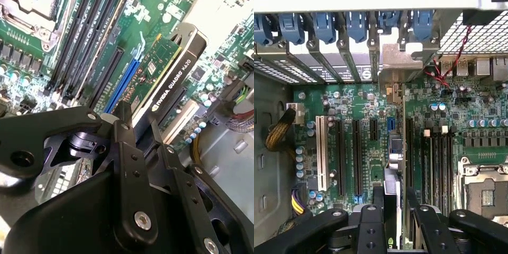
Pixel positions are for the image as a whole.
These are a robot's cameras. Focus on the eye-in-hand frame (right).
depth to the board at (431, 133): 24cm
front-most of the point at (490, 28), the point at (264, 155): The point at (490, 28)
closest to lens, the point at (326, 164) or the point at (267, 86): The point at (267, 86)
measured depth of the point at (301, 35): 13cm
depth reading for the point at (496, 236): 9cm
